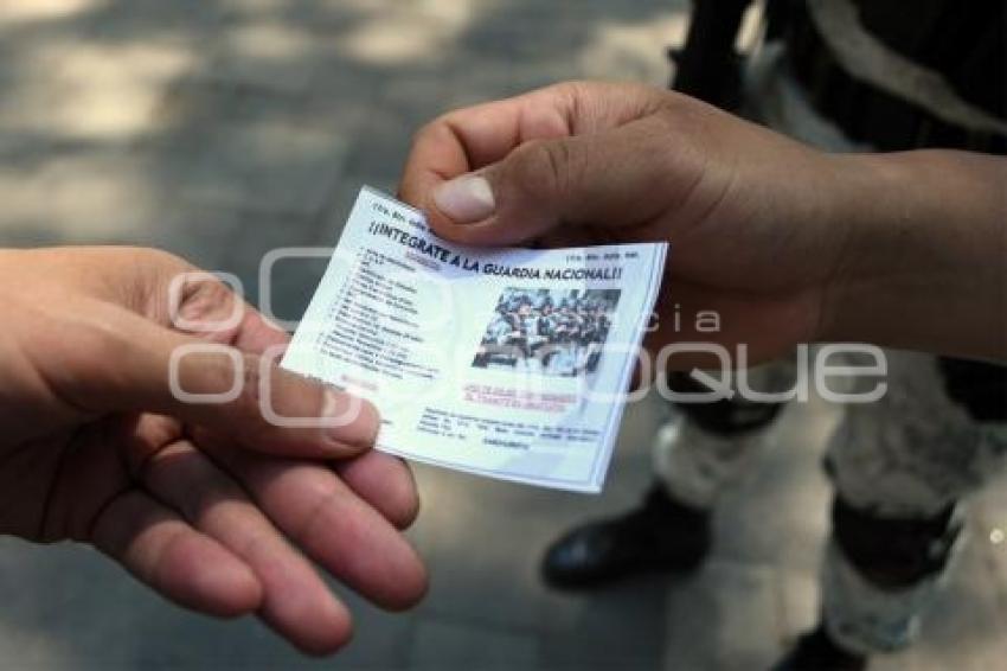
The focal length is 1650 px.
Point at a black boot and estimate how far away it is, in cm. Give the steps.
Pixel: (630, 544)
Opposite edges: (543, 569), (709, 522)
Apparent size = √((709 − 543)² + (569 − 522)²) = 173 px
Actual size ≈ 26.0 cm
Distance from the camera = focal length × actual size ÷ apparent size = 1650 × 26.0 ÷ 173 = 248.0 cm
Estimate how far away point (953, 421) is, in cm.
191.0
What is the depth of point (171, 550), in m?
1.569
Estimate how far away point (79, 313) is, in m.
1.579
